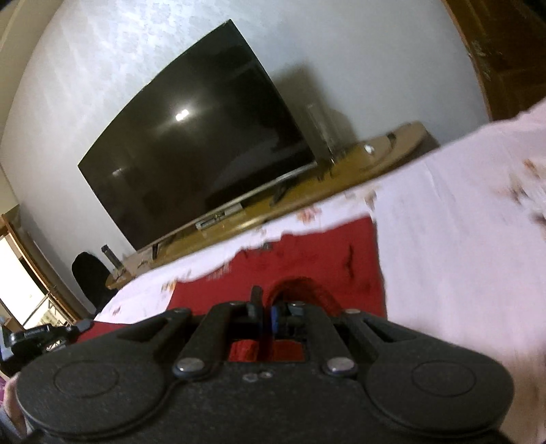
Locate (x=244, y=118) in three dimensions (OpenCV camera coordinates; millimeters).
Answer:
(-84, -428, 891)

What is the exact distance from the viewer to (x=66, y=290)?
2377 mm

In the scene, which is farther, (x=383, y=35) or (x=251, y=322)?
(x=383, y=35)

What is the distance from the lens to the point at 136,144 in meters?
1.022

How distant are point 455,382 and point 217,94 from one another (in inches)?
39.91

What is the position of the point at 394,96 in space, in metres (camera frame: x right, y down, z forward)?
(0.573, -0.607, 0.920)

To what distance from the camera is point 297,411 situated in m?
0.042

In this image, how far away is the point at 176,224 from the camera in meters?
1.224

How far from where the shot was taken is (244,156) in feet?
3.200

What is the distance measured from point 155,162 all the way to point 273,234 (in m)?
0.793

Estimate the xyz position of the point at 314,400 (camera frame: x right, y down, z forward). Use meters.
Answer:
(0.010, 0.036, 0.045)

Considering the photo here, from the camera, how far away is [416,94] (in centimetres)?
88.4

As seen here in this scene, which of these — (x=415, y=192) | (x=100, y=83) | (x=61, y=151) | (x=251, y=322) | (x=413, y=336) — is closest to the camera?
(x=413, y=336)

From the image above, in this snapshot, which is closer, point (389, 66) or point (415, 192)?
point (415, 192)

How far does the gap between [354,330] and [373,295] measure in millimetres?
216

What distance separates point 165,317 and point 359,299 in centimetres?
24.4

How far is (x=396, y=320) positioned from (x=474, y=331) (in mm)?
88

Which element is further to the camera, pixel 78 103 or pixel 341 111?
pixel 78 103

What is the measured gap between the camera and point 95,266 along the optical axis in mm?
1935

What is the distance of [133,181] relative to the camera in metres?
1.130

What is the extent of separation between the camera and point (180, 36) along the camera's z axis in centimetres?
94.2

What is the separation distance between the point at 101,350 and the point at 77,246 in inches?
101.62

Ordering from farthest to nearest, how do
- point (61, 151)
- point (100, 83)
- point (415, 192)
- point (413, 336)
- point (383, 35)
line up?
point (61, 151), point (100, 83), point (383, 35), point (415, 192), point (413, 336)
